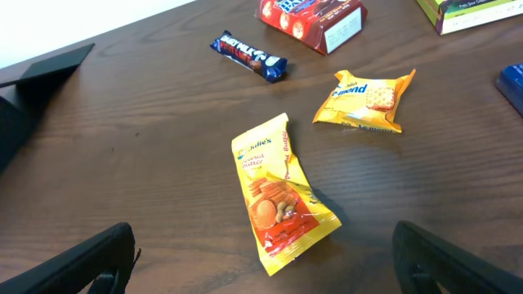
If the small blue packet located at <262, 62> were picked up and set down right beside the yellow packet located at <292, 220>, would it have moved mostly toward the camera or away from the camera? -> Toward the camera
If objects in the photo were listed from top to bottom, which of the yellow packet located at <292, 220> or the small blue packet located at <262, 62> would come later? -> The yellow packet
